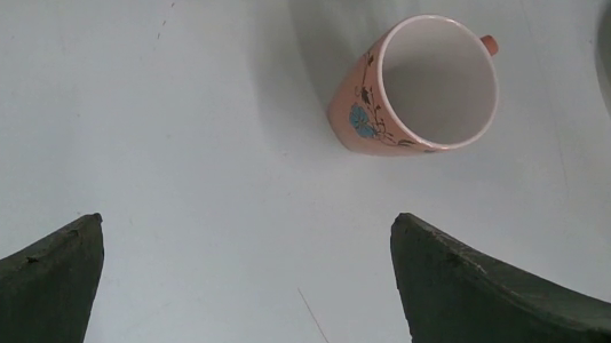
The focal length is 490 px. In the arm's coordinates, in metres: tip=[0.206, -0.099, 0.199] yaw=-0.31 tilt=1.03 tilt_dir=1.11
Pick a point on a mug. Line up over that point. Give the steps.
Mug: pixel (414, 102)
Where the gripper would land: (182, 231)
Error right in the picture ≈ 0.164 m
Error up in the picture ≈ 0.092 m
Picture right, in the arm's axes = (cos(yaw), sin(yaw)) = (cos(-0.31), sin(-0.31)) = (0.952, -0.305)
Picture up, in the arm's axes = (-sin(yaw), cos(yaw)) = (0.305, 0.952)
Move = error right · picture right + error up · picture up = 0.164 · (0.952, -0.305) + 0.092 · (0.305, 0.952) = (0.184, 0.038) m
Goal = tip + move = (0.206, -0.099) + (0.184, 0.038) = (0.390, -0.061) m
Distance to move = √(0.184² + 0.038²) = 0.188 m
Already lined up (within 0.02 m)? 0.188 ≥ 0.02, so no
